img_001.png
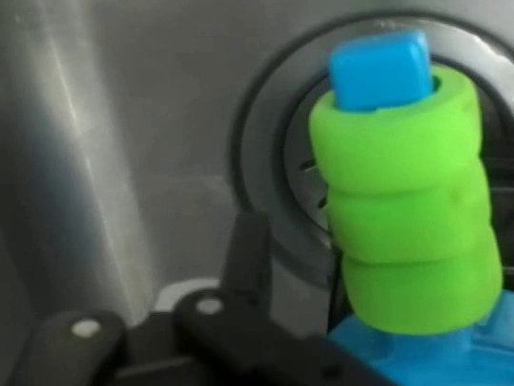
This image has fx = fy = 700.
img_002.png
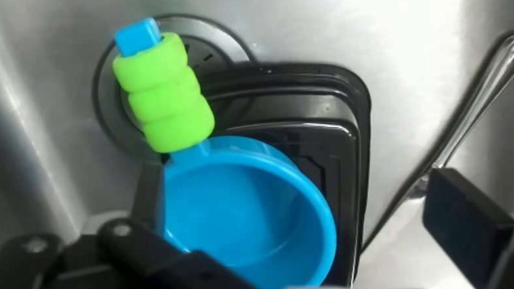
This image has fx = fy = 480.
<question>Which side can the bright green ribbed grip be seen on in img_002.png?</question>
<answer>left</answer>
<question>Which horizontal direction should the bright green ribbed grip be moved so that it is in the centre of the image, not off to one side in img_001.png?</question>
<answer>left</answer>
